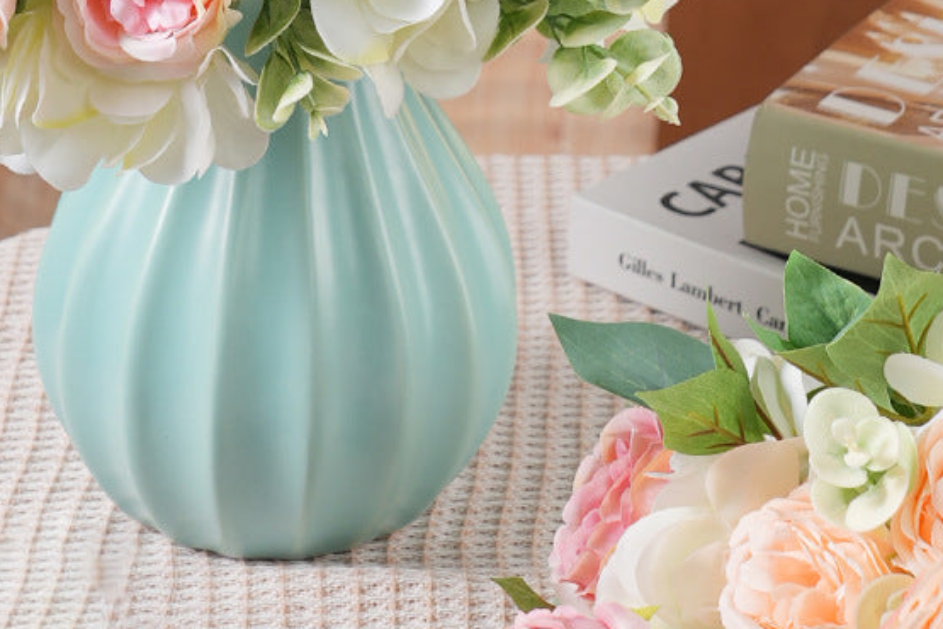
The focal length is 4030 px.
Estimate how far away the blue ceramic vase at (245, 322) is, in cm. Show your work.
Endpoints: (31, 322), (515, 322)
Actual size ≈ 14.1 cm
Apparent size = 515 − 31 = 484 px
Depth = focal length × actual size / apparent size = 4030 × 14.1 / 484 = 117.4 cm
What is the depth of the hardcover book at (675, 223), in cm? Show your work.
Endpoints: (739, 114), (737, 337)
Actual size ≈ 7.7 cm
Apparent size = √((739 − 737)² + (337 − 114)²) = 223 px
Depth = focal length × actual size / apparent size = 4030 × 7.7 / 223 = 139.2 cm
